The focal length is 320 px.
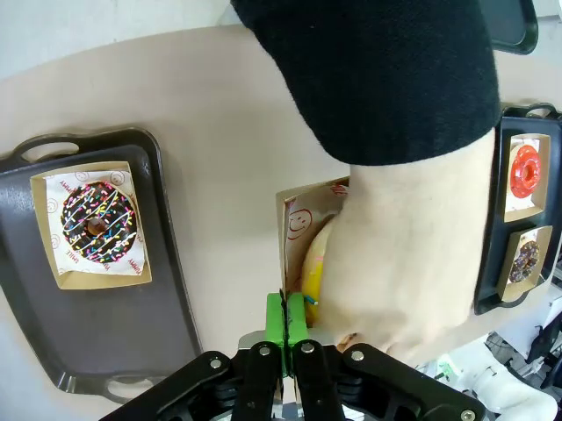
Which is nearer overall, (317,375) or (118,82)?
(317,375)

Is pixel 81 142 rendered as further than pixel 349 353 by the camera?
Yes

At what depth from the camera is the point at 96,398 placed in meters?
0.432

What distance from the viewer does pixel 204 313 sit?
417 mm

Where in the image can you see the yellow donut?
[314, 263]

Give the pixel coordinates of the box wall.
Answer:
[284,237]

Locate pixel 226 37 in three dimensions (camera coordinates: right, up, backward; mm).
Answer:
(-61, 201, -317)

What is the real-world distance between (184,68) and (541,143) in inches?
22.94

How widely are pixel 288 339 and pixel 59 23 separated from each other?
1.371 ft

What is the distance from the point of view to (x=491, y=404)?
0.597m

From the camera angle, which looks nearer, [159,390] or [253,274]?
[159,390]

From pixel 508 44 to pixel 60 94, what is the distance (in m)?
0.673

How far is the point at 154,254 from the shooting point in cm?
37.3

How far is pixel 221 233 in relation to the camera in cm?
38.6

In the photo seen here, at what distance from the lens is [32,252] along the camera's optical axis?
0.338 meters

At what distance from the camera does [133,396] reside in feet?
1.405

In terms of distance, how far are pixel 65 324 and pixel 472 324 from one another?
74.7cm

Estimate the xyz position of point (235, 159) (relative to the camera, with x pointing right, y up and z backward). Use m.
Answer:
(-0.052, 0.064, -0.362)

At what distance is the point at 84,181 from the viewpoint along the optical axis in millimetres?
309
